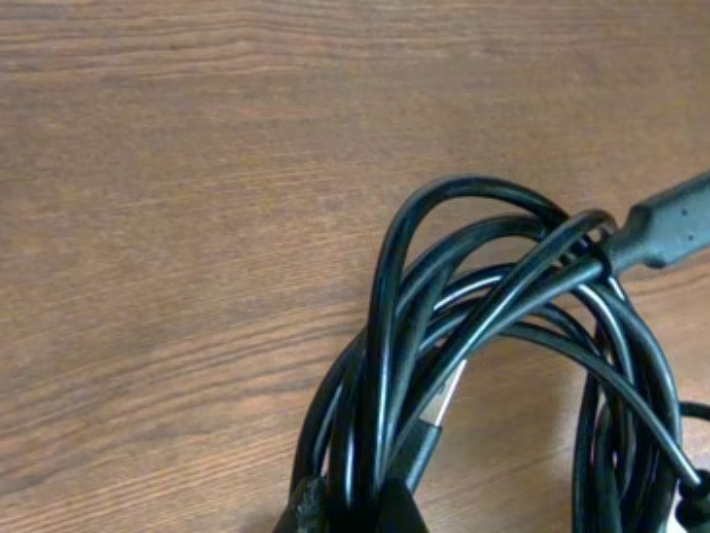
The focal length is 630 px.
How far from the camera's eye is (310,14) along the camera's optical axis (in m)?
0.35

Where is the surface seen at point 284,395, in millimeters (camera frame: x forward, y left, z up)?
(295, 33, -61)

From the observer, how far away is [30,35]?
291mm

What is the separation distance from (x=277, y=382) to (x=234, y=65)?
16.1cm

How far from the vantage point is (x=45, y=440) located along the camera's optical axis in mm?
254

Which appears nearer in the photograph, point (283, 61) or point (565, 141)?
point (283, 61)

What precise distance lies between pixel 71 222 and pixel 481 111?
0.24 m

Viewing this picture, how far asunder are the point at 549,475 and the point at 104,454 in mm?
229

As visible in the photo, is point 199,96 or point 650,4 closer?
point 199,96

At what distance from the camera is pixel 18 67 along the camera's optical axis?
0.28 m

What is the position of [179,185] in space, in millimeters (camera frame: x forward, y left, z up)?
(300, 82, 38)

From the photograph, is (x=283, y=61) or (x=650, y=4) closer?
(x=283, y=61)

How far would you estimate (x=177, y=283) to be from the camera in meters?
0.29

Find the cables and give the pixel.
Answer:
(602, 463)

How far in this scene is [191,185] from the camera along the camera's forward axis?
302 millimetres

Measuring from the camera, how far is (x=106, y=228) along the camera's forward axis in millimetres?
282

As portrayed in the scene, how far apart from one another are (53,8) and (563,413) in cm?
33.2

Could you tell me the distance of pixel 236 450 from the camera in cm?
28.1
